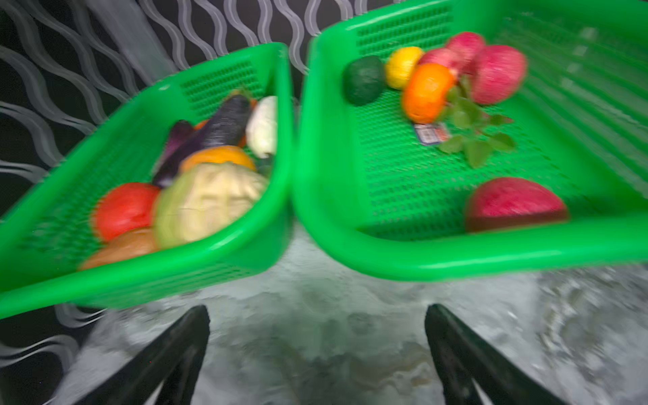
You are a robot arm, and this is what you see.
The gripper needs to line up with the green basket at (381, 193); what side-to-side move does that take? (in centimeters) 6.8 cm right or so.
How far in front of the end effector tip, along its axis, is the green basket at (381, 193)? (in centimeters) About 14.5 cm, forward only.
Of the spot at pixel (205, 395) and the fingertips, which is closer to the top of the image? The fingertips are closer to the top edge than the spot at pixel (205, 395).
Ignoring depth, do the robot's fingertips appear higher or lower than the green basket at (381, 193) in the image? In the image, the robot's fingertips appear lower than the green basket at (381, 193).
